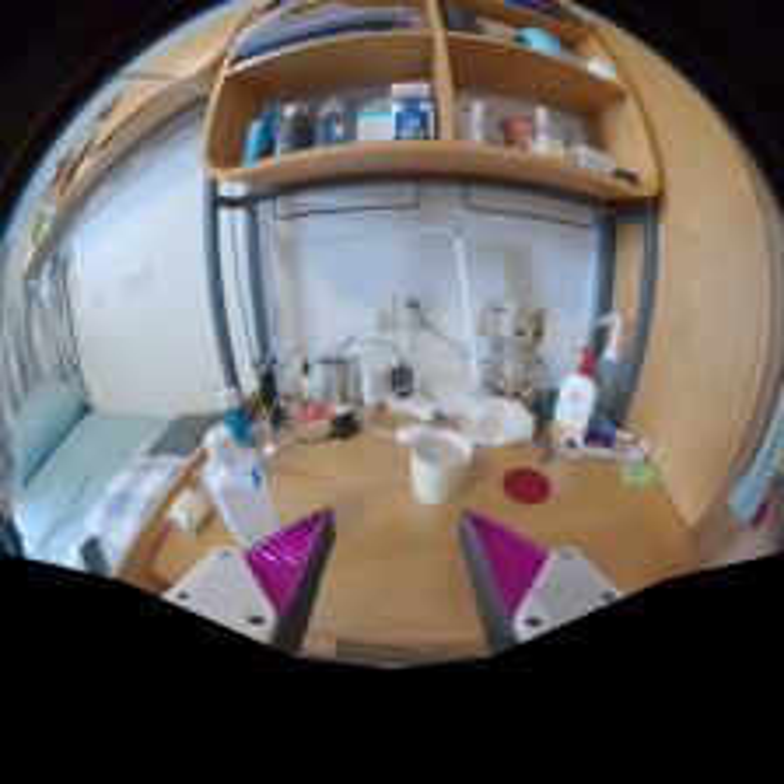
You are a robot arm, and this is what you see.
[request] Say which is more distant from the camera: the white cup seen at 435,481 or the white spray bottle seen at 607,365.
[a] the white cup
[b] the white spray bottle
[reply] b
[request] Does a 6 centimeters opening suffice to grasp the white cup seen at 435,481 across its width?
[a] Yes
[b] No
[reply] b
[request] Quick one: depth of the red coaster seen at 526,484?
[a] 10.5 centimeters
[b] 45.2 centimeters
[c] 21.8 centimeters
[reply] b
